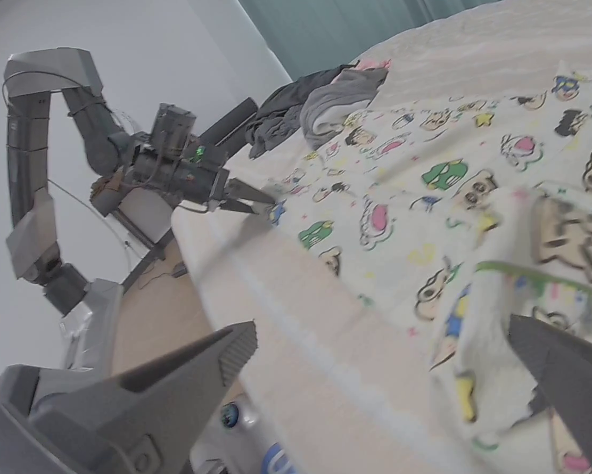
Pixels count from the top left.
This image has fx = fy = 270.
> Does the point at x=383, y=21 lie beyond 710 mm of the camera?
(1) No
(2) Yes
(2) Yes
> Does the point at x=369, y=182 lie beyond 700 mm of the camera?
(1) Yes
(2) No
(2) No
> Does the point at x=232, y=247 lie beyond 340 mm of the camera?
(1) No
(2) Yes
(2) Yes
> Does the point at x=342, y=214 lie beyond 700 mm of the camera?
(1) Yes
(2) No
(2) No
